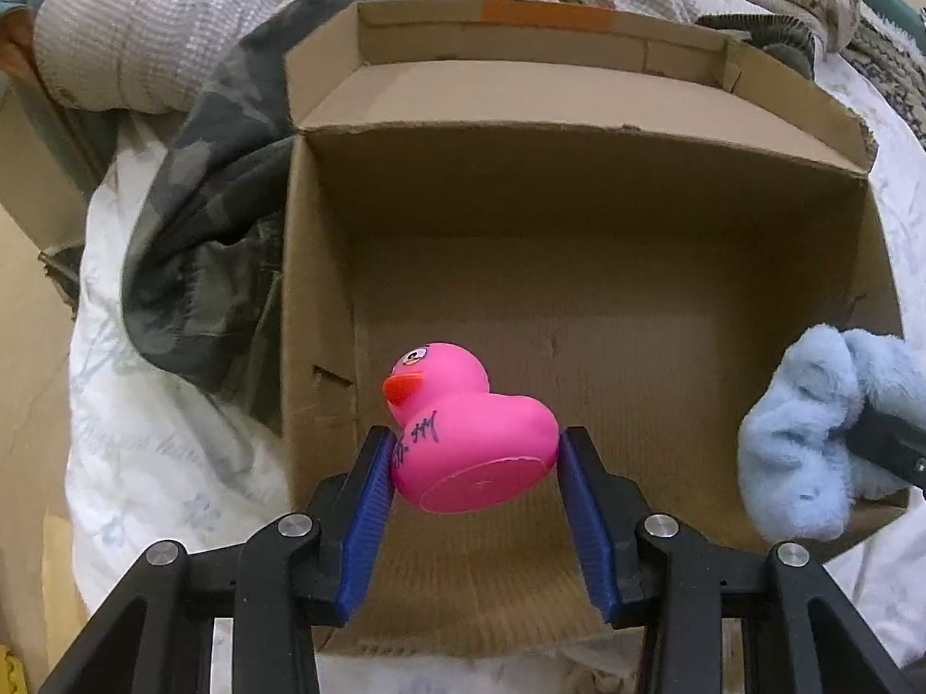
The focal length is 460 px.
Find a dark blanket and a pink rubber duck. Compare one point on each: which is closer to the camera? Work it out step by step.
Dark blanket: at (201, 278), depth ≈ 22.3 cm
Pink rubber duck: at (475, 447), depth ≈ 10.1 cm
Comparison: 10.1 < 22.3
Closer to the camera: pink rubber duck
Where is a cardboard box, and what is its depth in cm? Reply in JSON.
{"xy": [625, 207], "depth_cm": 22.8}
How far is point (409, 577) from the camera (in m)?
0.184
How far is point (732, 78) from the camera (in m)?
0.289
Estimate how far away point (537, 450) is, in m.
0.106
